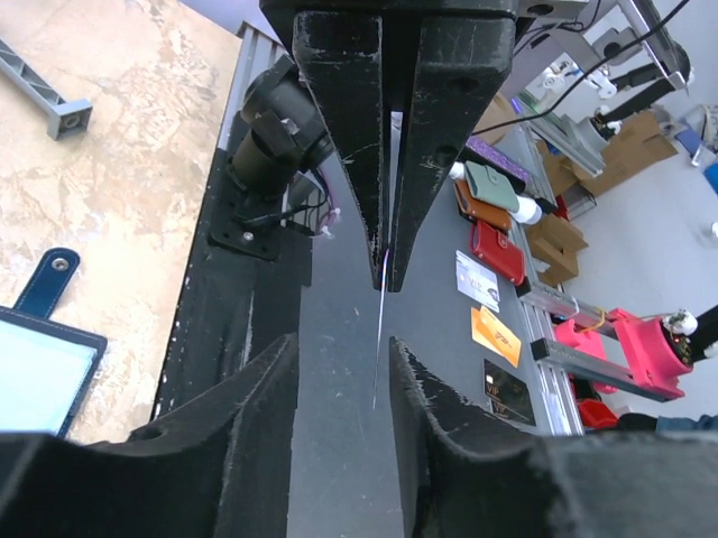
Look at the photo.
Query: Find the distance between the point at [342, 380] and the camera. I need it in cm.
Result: The camera is 42.6cm from the point at [342, 380].
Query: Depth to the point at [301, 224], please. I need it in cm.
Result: Roughly 49.3cm.
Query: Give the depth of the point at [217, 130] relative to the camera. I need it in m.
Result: The depth is 0.497m.
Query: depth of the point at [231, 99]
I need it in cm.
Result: I'd say 53.1cm.
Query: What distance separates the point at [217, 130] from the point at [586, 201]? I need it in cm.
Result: Roughly 275.6cm in a straight line.
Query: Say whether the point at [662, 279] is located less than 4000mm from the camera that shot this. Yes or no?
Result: Yes
